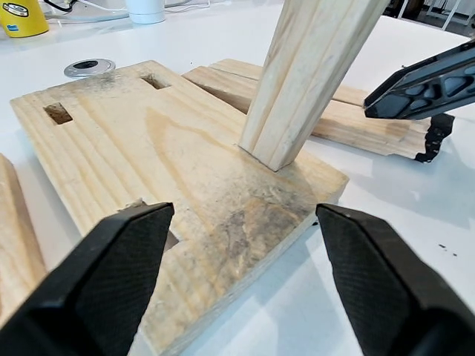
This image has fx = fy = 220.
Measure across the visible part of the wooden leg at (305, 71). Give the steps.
Real size ≈ 3.9 cm
Edge pixels: (269, 50), (335, 89)
Size in pixels = √((335 − 269)² + (89 − 50)²) = 77 px
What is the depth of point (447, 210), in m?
0.159
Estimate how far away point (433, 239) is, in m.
0.143
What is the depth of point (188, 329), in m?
0.086
